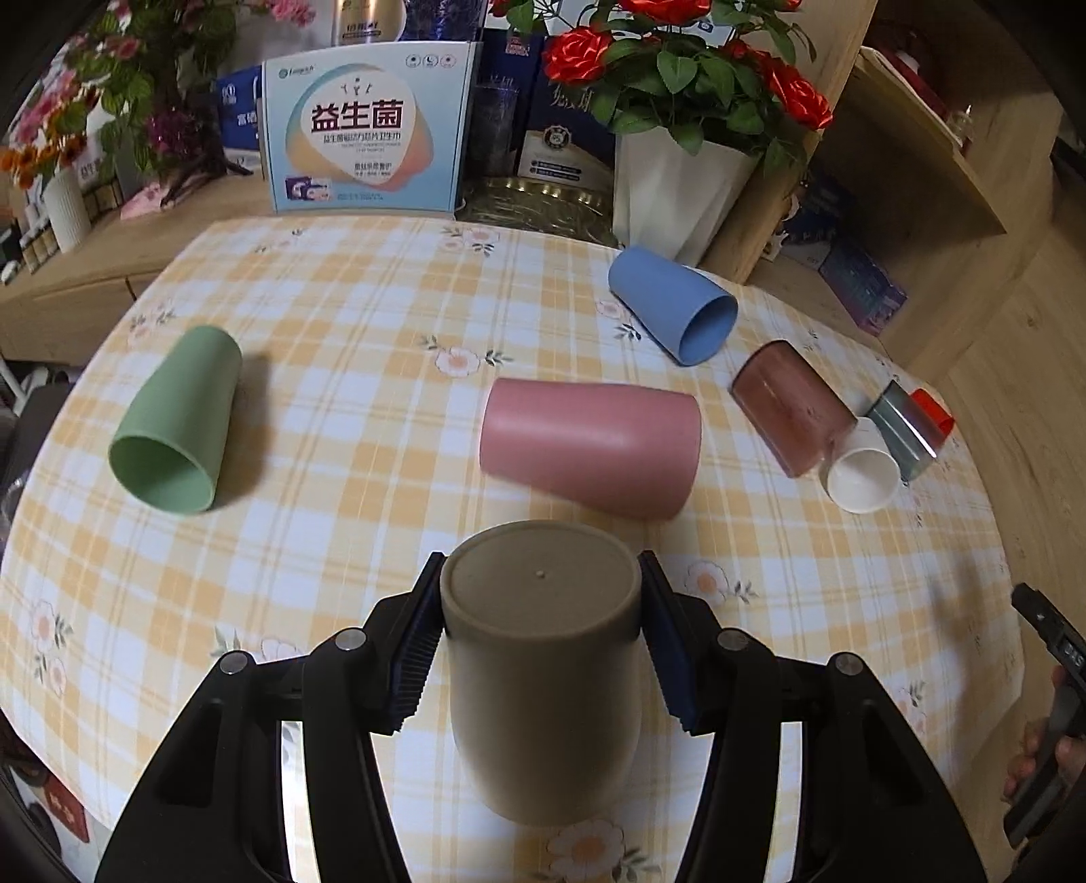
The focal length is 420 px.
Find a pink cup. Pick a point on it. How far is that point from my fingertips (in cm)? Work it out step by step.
Where the fingertips would meet: pixel (539, 560), depth: about 13.1 cm
Pink cup: pixel (616, 449), depth: about 19.3 cm
Ahead = object depth - fingertip depth = 19.3 - 13.1 = 6.2 cm
Right of the fingertips: about 3.6 cm
Down from the fingertips: about -3.6 cm
Straight-line distance = sqrt(ahead^2 + right^2 + down^2) = sqrt(6.2^2 + 3.6^2 + (-3.6)^2) = 8.0 cm
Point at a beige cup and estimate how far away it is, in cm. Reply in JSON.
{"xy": [541, 602], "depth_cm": 9.3}
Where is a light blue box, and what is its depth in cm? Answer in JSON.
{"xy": [364, 127], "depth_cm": 35.3}
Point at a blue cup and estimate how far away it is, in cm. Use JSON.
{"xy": [687, 314], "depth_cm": 28.2}
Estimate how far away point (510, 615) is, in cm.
8.9
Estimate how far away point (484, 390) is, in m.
0.271
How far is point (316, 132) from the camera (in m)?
0.346
